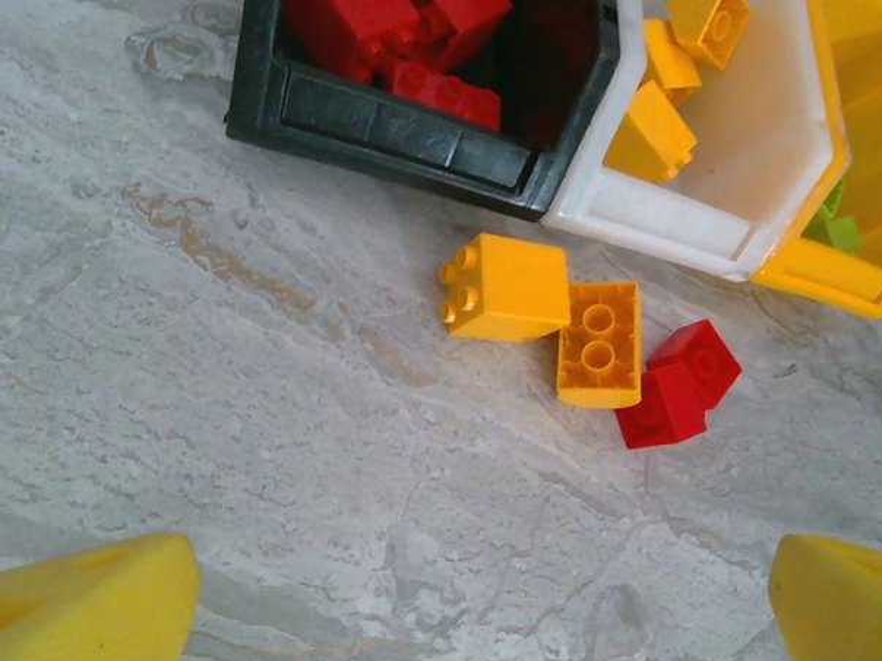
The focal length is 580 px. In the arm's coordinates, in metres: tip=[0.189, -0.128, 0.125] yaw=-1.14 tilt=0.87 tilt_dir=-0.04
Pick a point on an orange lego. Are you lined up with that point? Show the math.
Orange lego: pixel (600, 347)
Spot straight below the gripper: (321, 547)
Gap right in the picture ≈ 0.102 m
Gap up in the picture ≈ 0.078 m
Picture right, in the arm's axes = (cos(yaw), sin(yaw)) = (cos(-1.14), sin(-1.14)) = (0.418, -0.909)
Picture up, in the arm's axes = (-sin(yaw), cos(yaw)) = (0.909, 0.418)
Move = gap right * picture right + gap up * picture up = 0.102 * (0.418, -0.909) + 0.078 * (0.909, 0.418) = (0.114, -0.060) m
Target = tip + move = (0.189, -0.128) + (0.114, -0.060) = (0.303, -0.188) m
Distance to move = sqrt(0.114^2 + (-0.060)^2) = 0.129 m
Lined up (within 0.02 m)? 0.129 >= 0.02, so no
